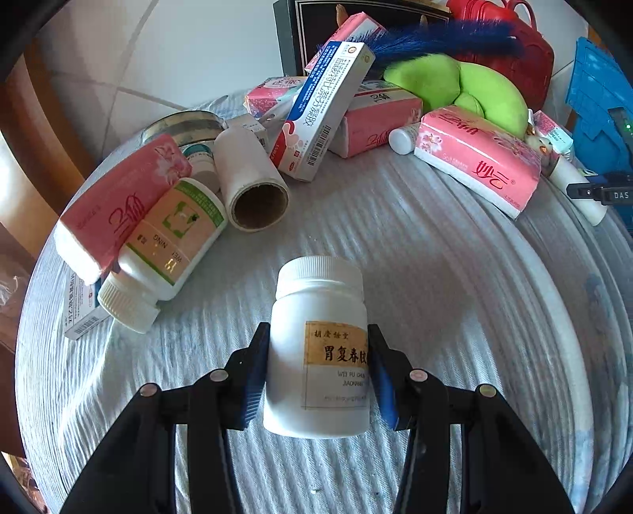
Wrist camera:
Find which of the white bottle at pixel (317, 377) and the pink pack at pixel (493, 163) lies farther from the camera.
the pink pack
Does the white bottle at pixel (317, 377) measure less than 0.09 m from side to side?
yep
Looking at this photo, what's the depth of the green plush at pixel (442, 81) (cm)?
18.6 cm
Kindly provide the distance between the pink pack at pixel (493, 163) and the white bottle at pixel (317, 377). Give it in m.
0.198 m
